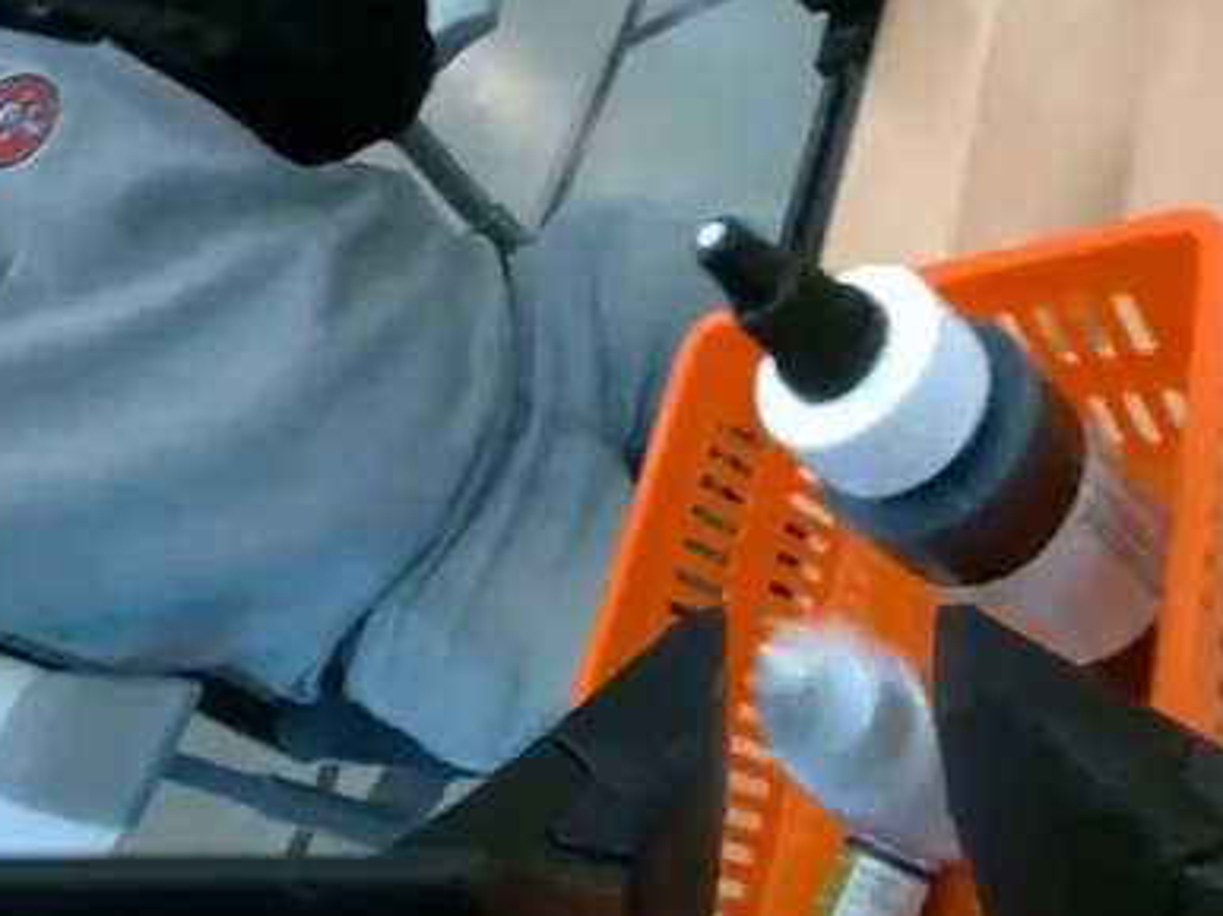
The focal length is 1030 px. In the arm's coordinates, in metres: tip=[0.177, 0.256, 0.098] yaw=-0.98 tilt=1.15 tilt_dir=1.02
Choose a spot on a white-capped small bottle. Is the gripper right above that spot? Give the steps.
White-capped small bottle: at (958, 461)
Spot straight below the gripper: (1196, 838)
Offset right in the image: about 0.010 m, ignoring height (the point only appears left of the landing spot because of the viewpoint)
Offset up in the image: about 0.028 m
Image right, in the arm's axes = (cos(yaw), sin(yaw)) = (cos(-0.98), sin(-0.98)) = (0.557, -0.830)
Image up, in the arm's axes = (-sin(yaw), cos(yaw)) = (0.830, 0.557)
Move = offset right * image right + offset up * image up = 0.010 * (0.557, -0.830) + 0.028 * (0.830, 0.557) = (0.029, 0.007) m
Goal = tip + move = (0.177, 0.256) + (0.029, 0.007) = (0.206, 0.263) m
Length of the move = sqrt(0.029^2 + 0.007^2) = 0.030 m
Lined up (within 0.02 m)? 0.030 >= 0.02, so no
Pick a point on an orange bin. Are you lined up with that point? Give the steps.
Orange bin: at (1107, 296)
Spot straight below the gripper: (1196, 838)
Offset right in the image: about 0.025 m, ignoring height (the point only appears left of the landing spot because of the viewpoint)
Offset up in the image: about 0.073 m
Image right, in the arm's axes = (cos(yaw), sin(yaw)) = (cos(-0.98), sin(-0.98)) = (0.557, -0.830)
Image up, in the arm's axes = (-sin(yaw), cos(yaw)) = (0.830, 0.557)
Move = offset right * image right + offset up * image up = 0.025 * (0.557, -0.830) + 0.073 * (0.830, 0.557) = (0.075, 0.020) m
Goal = tip + move = (0.177, 0.256) + (0.075, 0.020) = (0.252, 0.276) m
Length of the move = sqrt(0.075^2 + 0.020^2) = 0.078 m
Lined up (within 0.02 m)? 0.078 >= 0.02, so no
